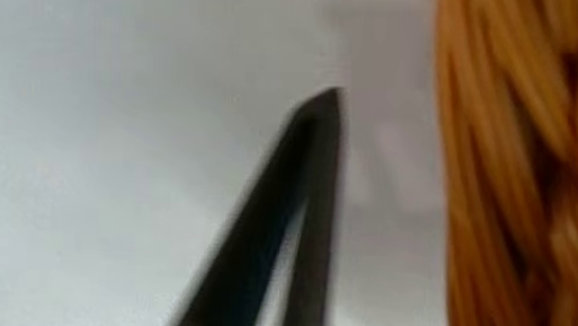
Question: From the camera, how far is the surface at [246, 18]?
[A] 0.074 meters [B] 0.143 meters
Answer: B

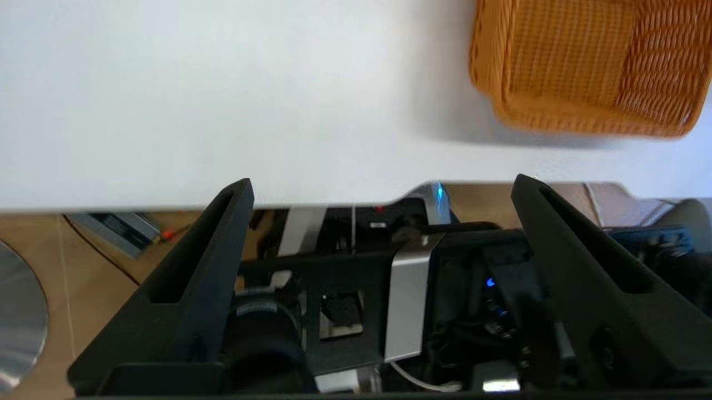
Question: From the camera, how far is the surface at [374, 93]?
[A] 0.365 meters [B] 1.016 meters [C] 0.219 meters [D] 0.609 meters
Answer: A

